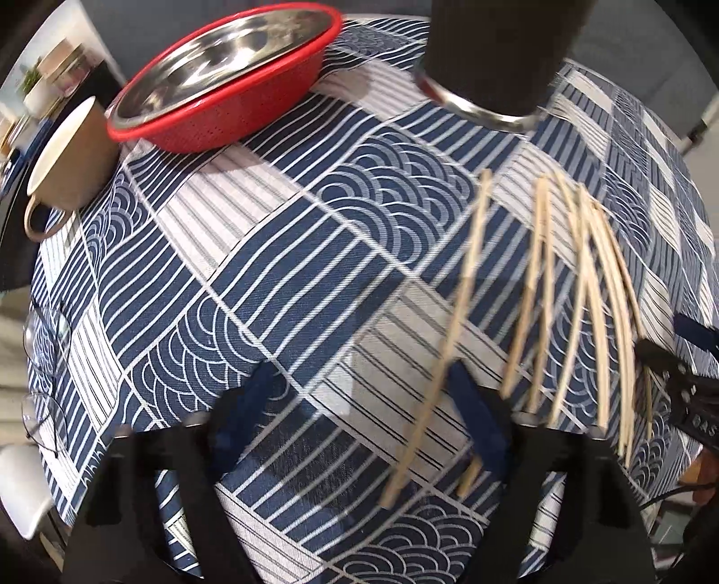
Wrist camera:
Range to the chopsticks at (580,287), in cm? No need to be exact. around 12 centimetres
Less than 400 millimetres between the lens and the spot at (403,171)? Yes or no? yes
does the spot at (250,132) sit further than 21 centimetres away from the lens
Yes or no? no
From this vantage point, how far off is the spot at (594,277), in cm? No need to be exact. around 13 centimetres
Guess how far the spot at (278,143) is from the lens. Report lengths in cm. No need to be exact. around 15 centimetres
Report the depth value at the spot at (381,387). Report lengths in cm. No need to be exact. around 12 centimetres
